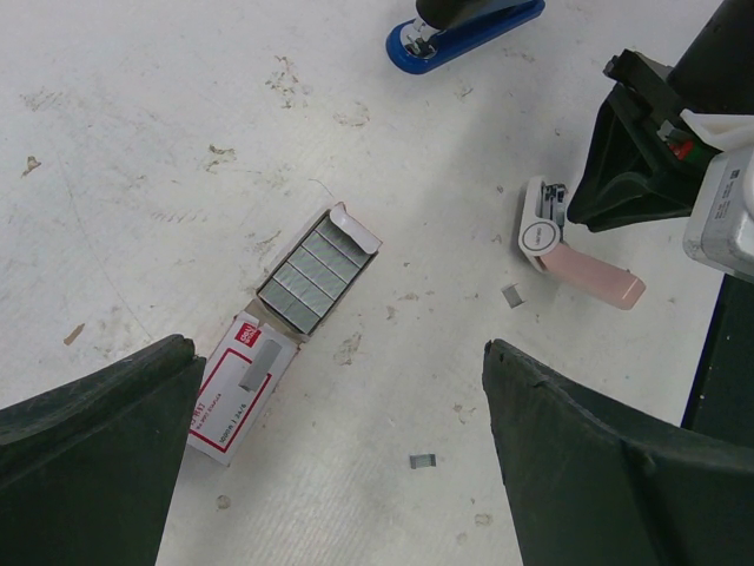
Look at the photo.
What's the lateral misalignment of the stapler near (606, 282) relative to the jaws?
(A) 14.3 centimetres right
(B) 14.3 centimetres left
(A)

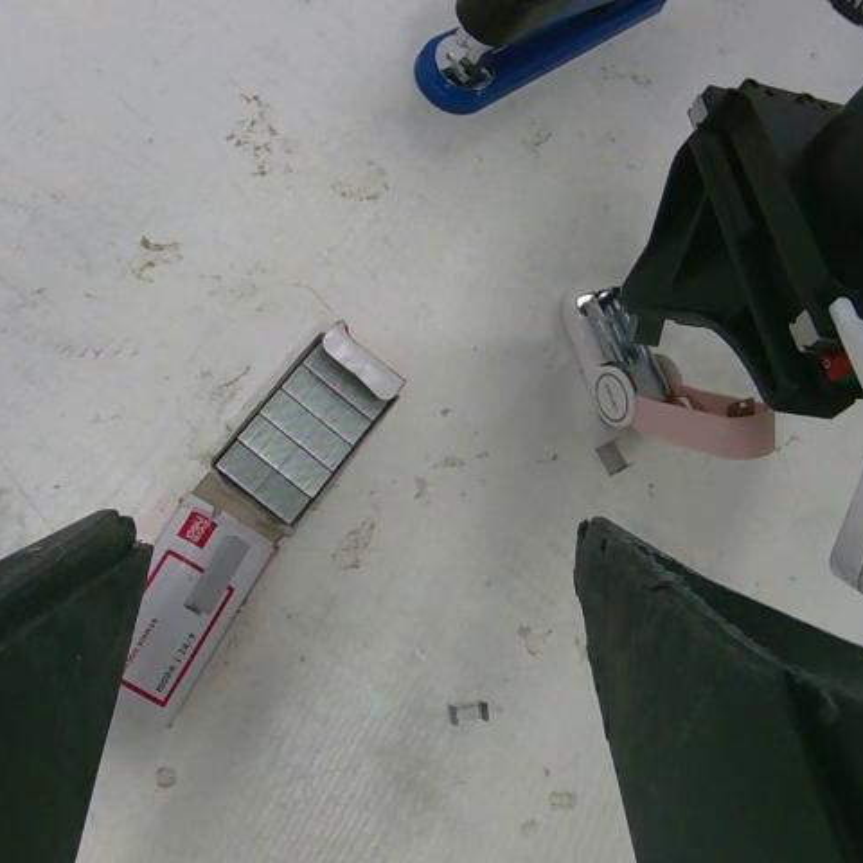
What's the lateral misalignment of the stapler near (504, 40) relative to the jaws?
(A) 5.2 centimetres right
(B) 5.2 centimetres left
(A)

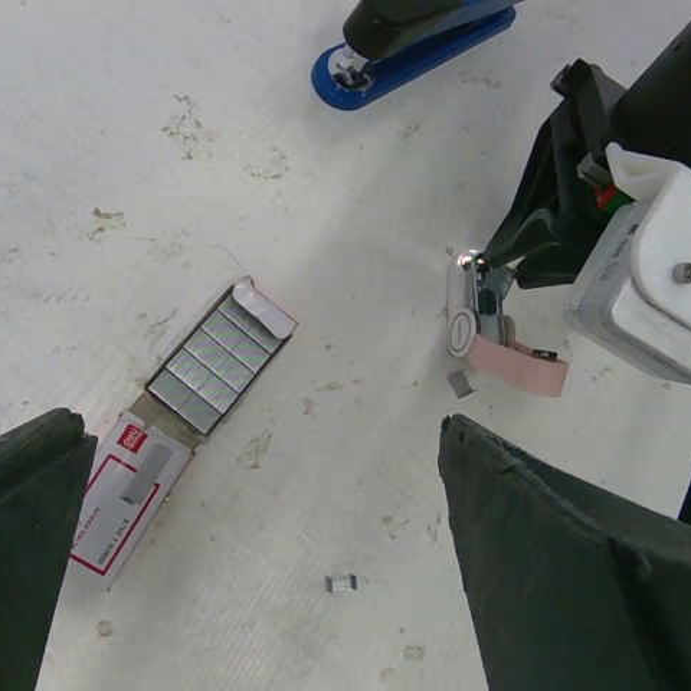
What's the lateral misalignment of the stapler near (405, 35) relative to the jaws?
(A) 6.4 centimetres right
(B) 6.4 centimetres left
(A)

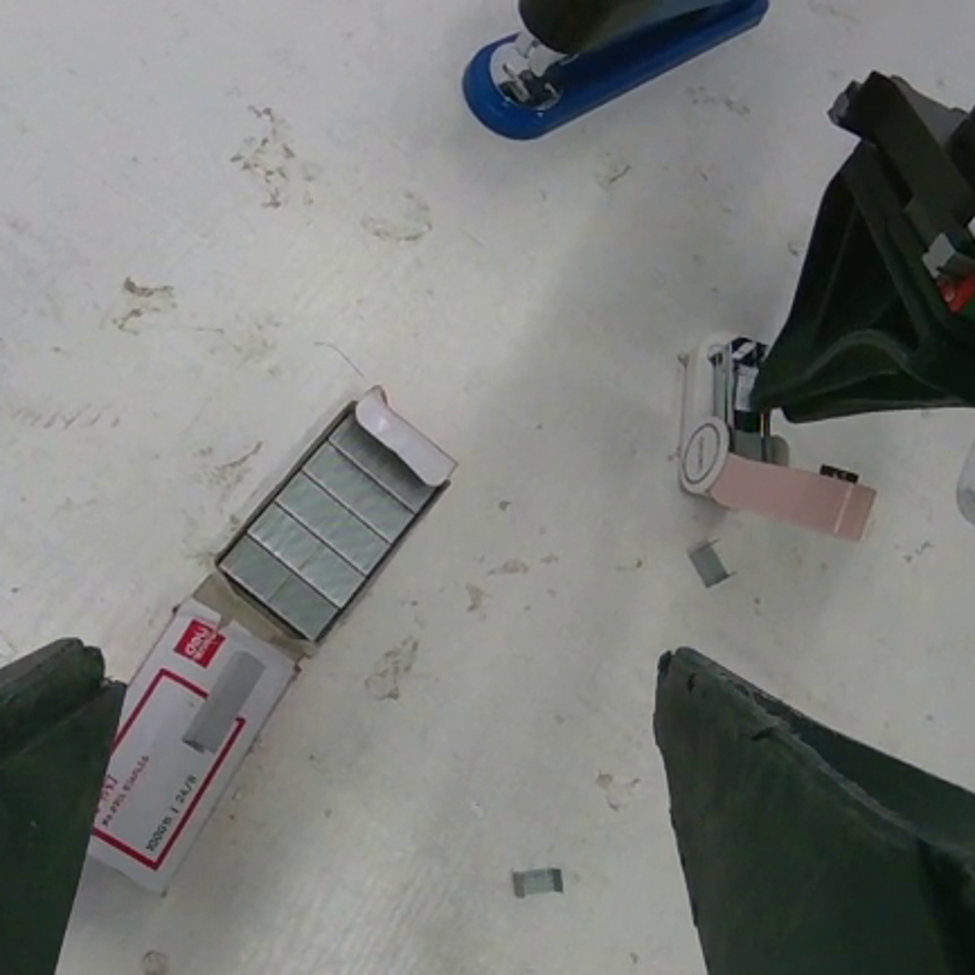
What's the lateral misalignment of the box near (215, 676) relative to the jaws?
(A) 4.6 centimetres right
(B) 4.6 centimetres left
(B)

